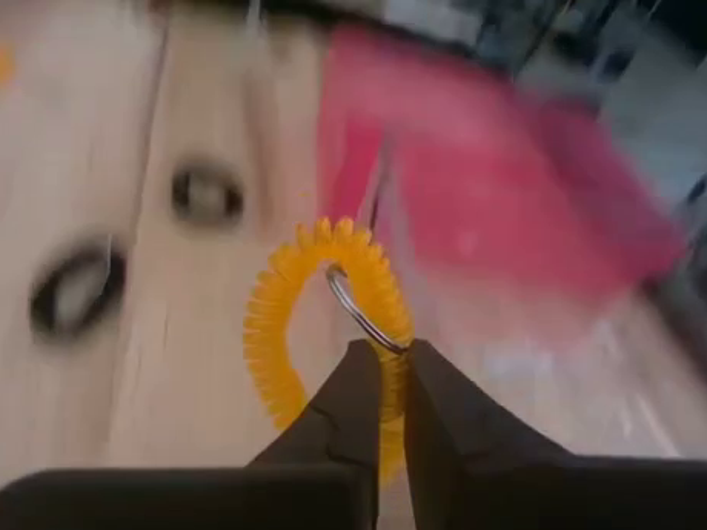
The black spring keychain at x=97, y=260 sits twenty-six centimetres from the camera.
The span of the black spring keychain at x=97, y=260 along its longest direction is six centimetres.
